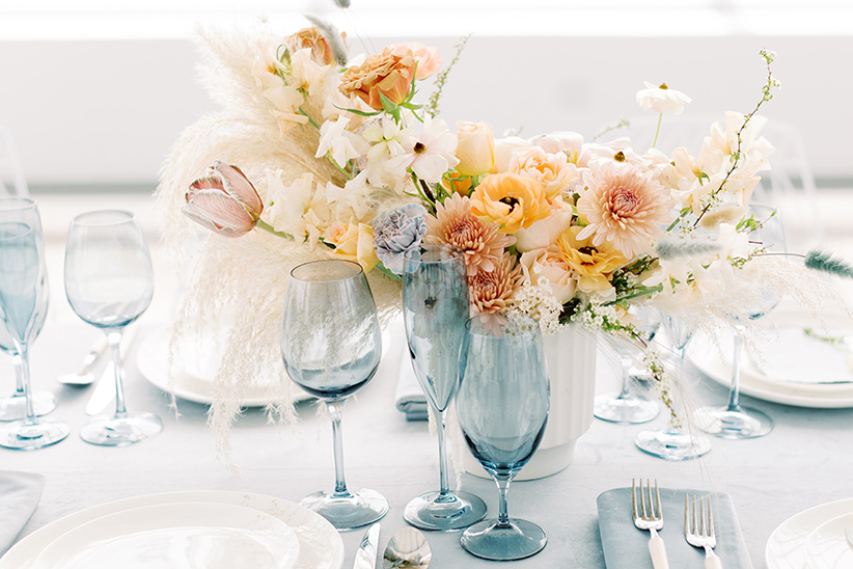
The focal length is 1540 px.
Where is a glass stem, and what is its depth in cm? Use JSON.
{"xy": [337, 446], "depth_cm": 131.6}
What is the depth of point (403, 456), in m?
1.405
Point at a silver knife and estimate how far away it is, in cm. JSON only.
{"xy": [108, 379], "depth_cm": 156.4}
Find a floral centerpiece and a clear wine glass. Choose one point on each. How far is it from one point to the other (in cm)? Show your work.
Floral centerpiece: pixel (445, 188), depth ~ 131.1 cm
Clear wine glass: pixel (439, 371), depth ~ 124.0 cm
Gap across the image ~ 15.0 cm
Depth gap = 131.1 - 124.0 = 7.1 cm
Total distance = sqrt(gap across the image**2 + depth gap**2) = sqrt(15.0**2 + 7.1**2) = 16.6 cm
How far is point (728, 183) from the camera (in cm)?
128.7
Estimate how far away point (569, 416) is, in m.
1.364
